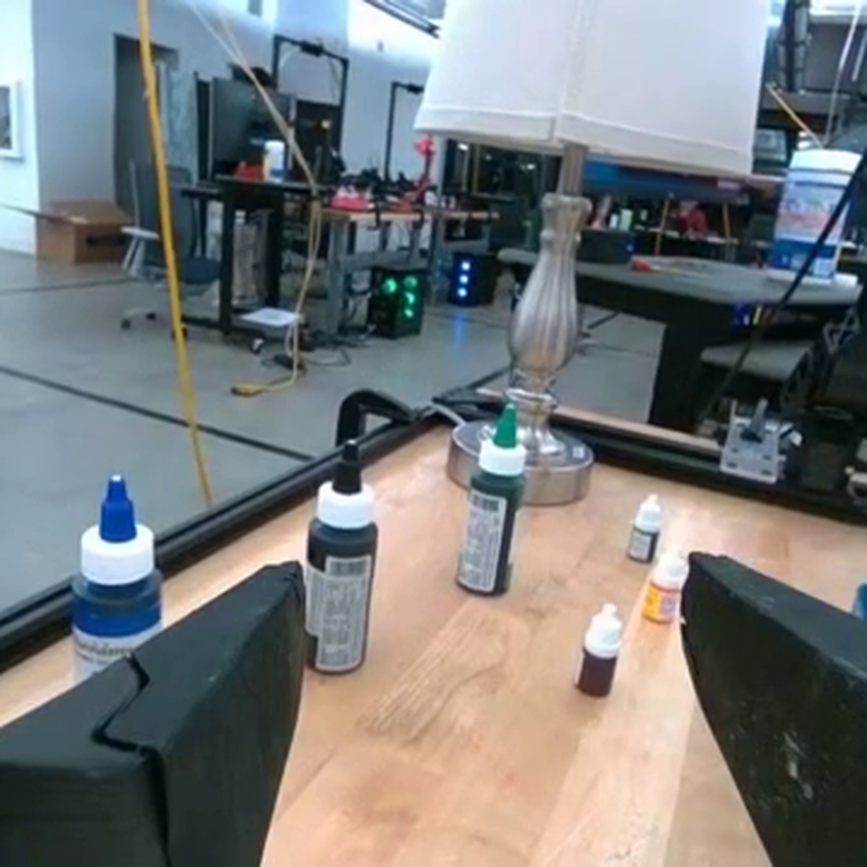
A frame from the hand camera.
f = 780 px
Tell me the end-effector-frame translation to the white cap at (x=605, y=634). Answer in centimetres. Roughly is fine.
9 to the right, then 18 down, then 25 forward
